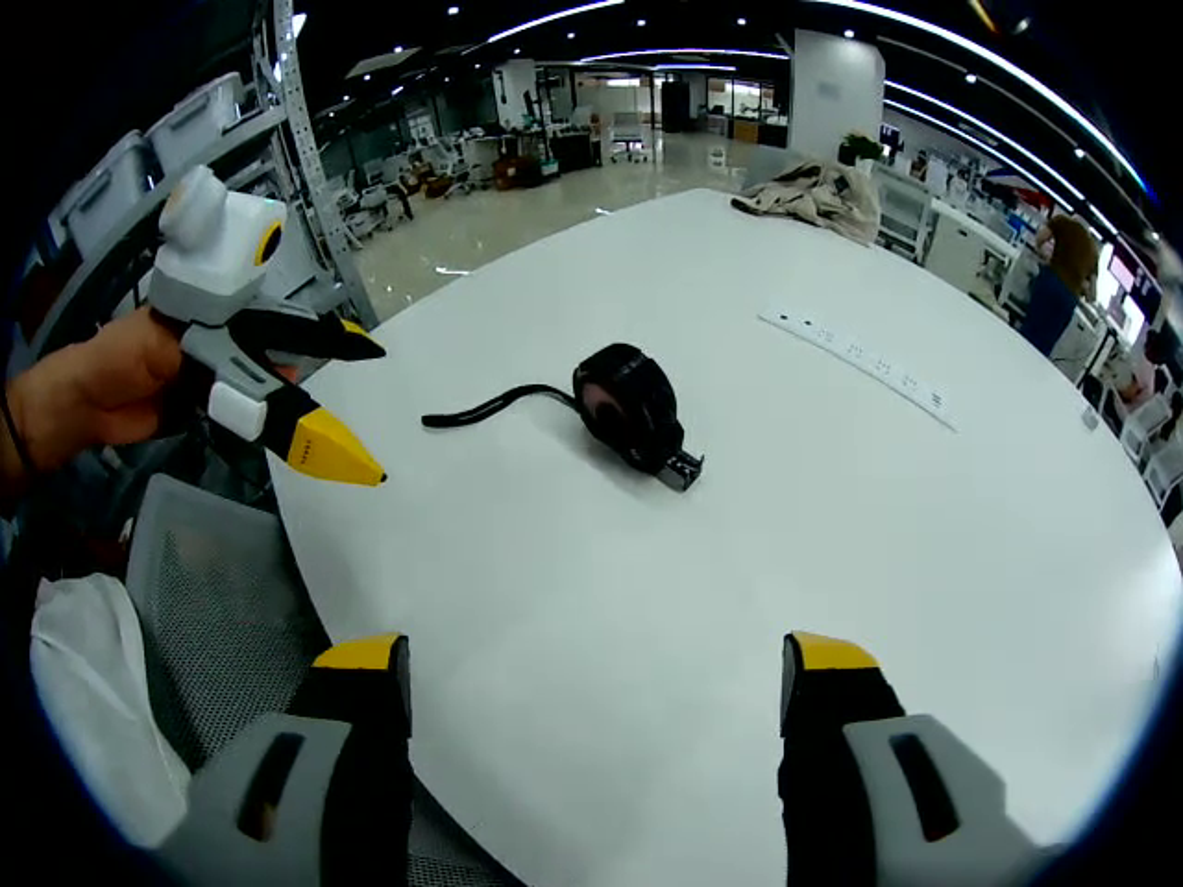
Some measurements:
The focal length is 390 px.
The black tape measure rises 8.4 cm from the table.
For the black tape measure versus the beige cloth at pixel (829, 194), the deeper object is the beige cloth.
